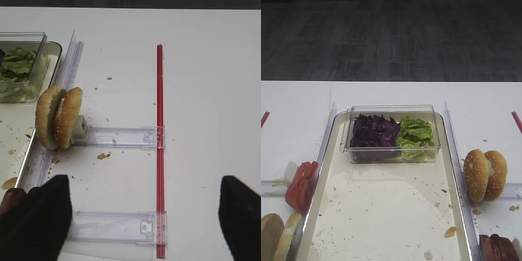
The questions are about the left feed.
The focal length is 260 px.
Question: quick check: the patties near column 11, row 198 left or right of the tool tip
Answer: Left

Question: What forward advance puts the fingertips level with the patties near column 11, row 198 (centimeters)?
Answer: 14.6 cm

